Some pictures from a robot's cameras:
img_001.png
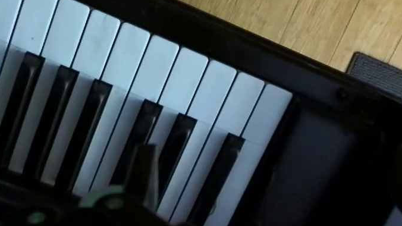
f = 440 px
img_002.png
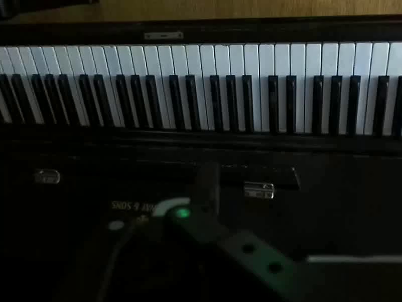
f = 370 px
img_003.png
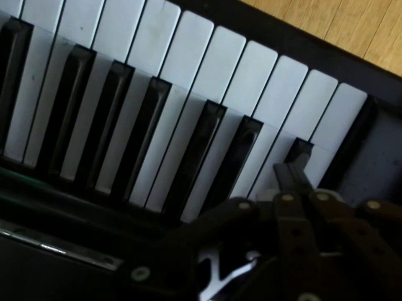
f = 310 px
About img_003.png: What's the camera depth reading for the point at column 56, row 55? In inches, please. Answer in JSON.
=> {"estimate_in": 8.6}
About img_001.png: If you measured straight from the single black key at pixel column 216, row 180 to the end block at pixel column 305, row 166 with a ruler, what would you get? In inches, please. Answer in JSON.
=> {"estimate_in": 2.8}
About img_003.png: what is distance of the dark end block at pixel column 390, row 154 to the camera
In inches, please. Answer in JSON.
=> {"estimate_in": 8.4}
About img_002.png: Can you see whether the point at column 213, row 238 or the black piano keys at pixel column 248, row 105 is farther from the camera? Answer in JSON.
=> {"estimate": "black piano keys at pixel column 248, row 105"}
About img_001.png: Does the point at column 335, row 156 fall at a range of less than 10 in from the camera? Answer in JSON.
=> {"estimate": false}
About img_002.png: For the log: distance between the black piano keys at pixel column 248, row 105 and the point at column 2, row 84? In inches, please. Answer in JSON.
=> {"estimate_in": 18.2}
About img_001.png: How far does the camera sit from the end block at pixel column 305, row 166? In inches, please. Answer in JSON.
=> {"estimate_in": 13.7}
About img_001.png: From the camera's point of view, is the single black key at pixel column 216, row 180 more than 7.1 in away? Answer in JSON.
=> {"estimate": true}
